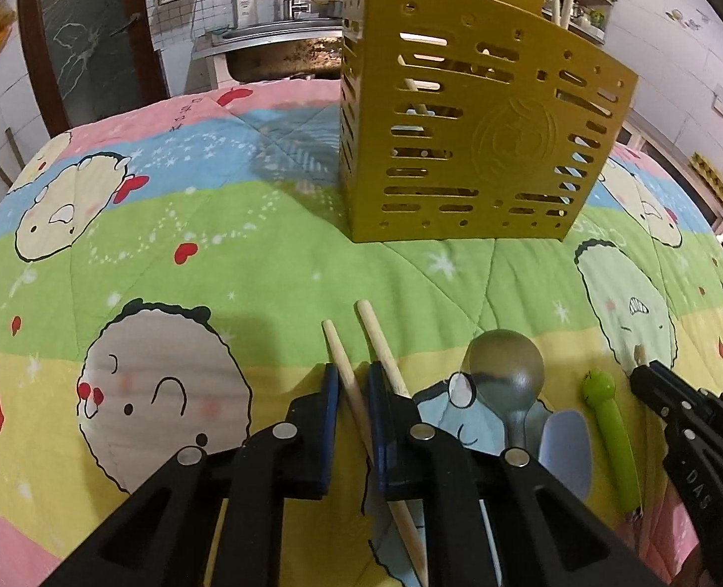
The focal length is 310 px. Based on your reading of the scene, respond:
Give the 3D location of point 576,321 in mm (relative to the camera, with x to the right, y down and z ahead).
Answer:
(119, 15, 140)

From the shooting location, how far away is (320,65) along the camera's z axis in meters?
0.795

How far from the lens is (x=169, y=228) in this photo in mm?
156

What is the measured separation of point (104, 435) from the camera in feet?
0.297

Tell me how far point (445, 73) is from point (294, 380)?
13.5 cm

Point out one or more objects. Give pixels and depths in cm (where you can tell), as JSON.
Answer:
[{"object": "pale blue handle", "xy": [564, 449], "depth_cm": 9.4}, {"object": "sink", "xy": [276, 61], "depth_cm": 72.4}, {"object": "yellow slotted utensil holder", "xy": [476, 145], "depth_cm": 12.1}, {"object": "green frog-topped utensil", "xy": [606, 419]}, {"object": "grey spoon", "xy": [506, 369], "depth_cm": 12.2}]

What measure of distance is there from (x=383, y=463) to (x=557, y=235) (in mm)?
186

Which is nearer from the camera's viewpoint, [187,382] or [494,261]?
[187,382]

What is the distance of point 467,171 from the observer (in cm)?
13.3

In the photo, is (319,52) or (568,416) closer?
(568,416)

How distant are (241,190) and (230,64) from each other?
2.751 feet

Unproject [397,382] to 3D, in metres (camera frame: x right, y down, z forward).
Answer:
(0.014, 0.035, 0.117)

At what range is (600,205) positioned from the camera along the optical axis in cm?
21.0

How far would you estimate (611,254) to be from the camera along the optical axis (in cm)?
17.4

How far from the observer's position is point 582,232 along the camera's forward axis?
183 mm

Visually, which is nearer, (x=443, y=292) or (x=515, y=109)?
(x=515, y=109)

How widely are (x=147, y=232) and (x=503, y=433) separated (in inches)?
8.56

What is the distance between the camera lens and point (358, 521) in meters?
0.089
